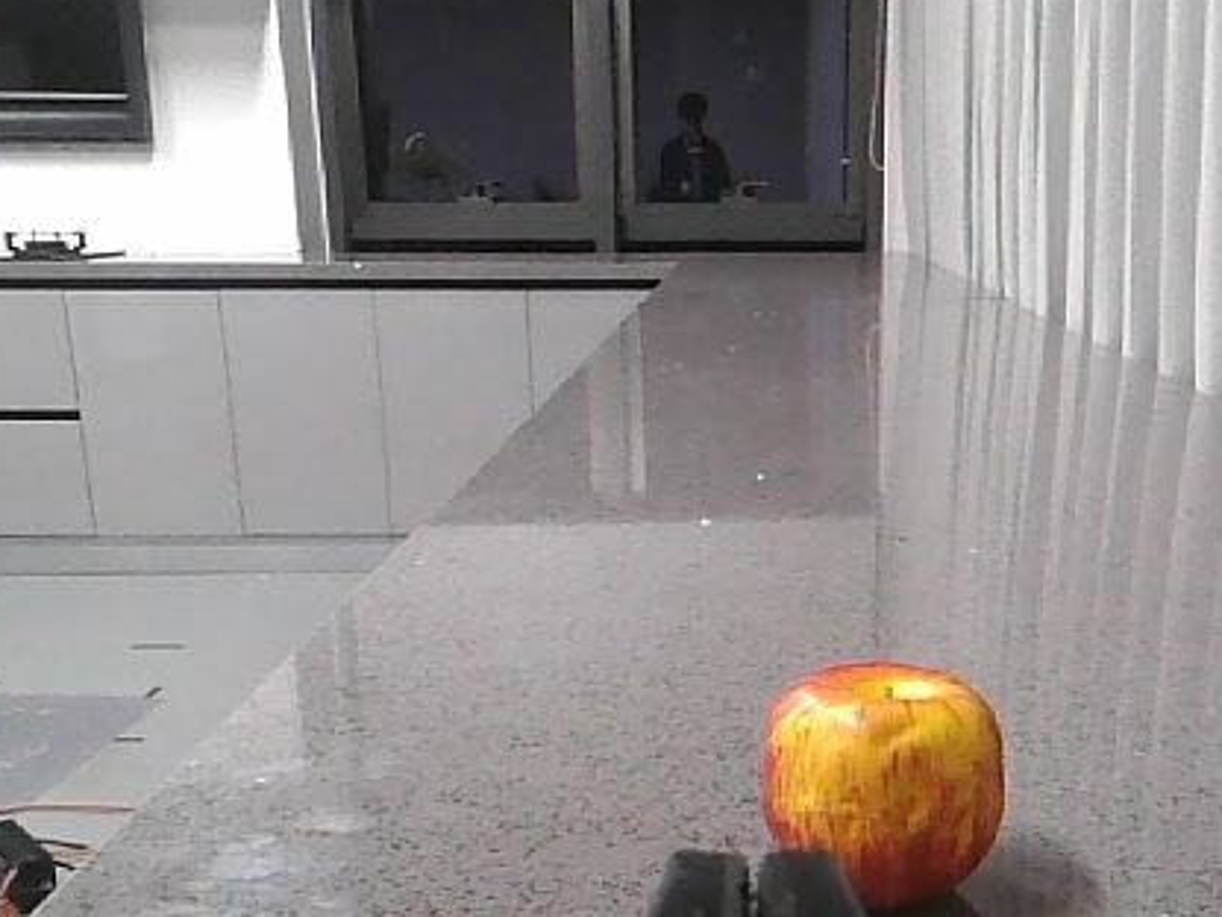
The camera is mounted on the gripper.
Side to side, the width of the apple located at column 882, row 783 is about 2.7 inches.
The apple located at column 882, row 783 has a depth from the camera of 15.6 inches.
